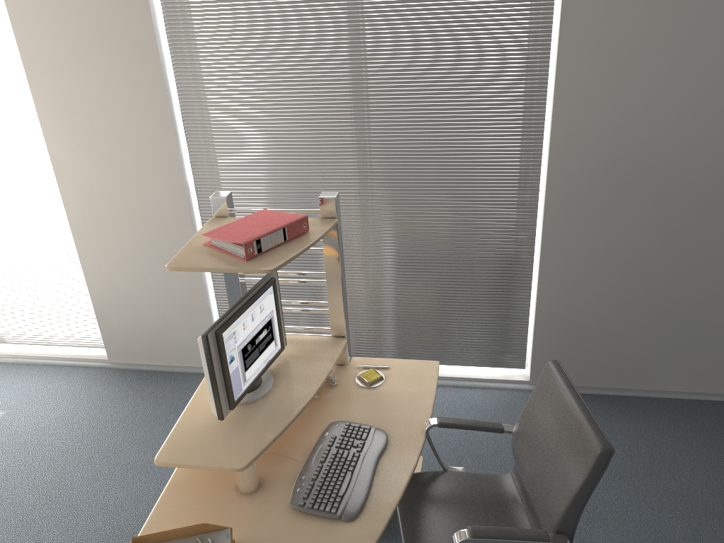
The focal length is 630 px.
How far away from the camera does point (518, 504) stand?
8.03 feet

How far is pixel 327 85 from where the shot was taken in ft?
10.7

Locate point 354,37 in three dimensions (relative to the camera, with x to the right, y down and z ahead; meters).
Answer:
(-0.04, -1.17, 3.14)

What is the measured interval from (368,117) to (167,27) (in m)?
1.14

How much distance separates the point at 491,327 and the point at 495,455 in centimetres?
78

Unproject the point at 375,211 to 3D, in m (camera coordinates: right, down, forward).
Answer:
(0.07, -0.34, 3.55)

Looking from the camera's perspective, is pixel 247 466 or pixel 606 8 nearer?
pixel 247 466

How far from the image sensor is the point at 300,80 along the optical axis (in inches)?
129

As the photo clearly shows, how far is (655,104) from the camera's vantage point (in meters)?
3.00

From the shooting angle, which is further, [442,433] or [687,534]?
[442,433]

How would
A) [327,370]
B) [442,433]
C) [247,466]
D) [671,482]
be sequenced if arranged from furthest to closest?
[442,433]
[671,482]
[327,370]
[247,466]

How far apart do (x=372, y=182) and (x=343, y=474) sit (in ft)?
5.65

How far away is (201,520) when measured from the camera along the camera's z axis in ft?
7.10

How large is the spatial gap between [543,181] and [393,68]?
1.01 metres

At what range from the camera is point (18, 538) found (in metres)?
3.05

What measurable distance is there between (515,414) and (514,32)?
208cm

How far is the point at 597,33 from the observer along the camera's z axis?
9.50 feet

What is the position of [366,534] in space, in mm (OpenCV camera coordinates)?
(15, 872, 2076)

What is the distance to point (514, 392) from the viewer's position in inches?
151

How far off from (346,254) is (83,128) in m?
1.64

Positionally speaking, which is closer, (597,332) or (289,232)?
(289,232)

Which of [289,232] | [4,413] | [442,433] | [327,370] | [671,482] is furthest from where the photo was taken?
[4,413]

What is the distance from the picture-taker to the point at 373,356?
13.2ft
